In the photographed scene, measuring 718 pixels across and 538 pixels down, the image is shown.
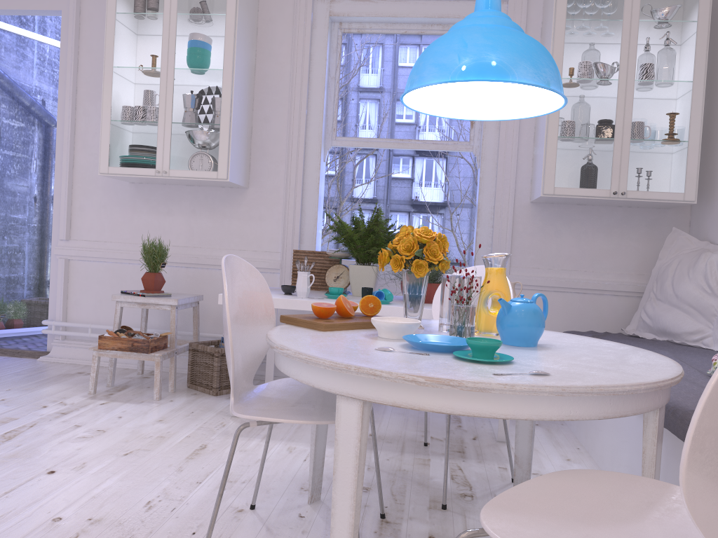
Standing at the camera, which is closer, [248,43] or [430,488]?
[430,488]

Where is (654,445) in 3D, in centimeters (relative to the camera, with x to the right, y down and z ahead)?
(70, 42, 147)

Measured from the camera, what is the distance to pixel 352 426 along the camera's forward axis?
1.38 meters

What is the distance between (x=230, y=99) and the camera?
3653 millimetres

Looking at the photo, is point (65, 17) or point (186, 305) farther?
point (65, 17)

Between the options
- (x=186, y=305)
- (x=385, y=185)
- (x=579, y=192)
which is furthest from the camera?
(x=385, y=185)

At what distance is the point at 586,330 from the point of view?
151 inches

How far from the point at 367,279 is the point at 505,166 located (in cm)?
120

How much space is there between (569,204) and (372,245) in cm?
132

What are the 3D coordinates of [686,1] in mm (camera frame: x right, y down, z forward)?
(1756, -1436, 3337)

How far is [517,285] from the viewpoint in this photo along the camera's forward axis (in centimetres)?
385

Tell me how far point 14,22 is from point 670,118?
16.7 feet

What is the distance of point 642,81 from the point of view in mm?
3374

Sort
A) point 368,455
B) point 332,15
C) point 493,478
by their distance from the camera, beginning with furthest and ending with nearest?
point 332,15, point 368,455, point 493,478

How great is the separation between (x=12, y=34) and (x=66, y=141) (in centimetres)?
134

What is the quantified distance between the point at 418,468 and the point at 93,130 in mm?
3140

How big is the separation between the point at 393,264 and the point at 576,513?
3.40 feet

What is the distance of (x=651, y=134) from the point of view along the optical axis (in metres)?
3.38

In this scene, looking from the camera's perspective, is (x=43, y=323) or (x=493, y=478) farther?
(x=43, y=323)

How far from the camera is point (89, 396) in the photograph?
132 inches

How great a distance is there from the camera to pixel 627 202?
354 cm

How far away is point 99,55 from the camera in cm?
416

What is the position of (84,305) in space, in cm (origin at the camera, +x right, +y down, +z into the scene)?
(-186, 24, 422)
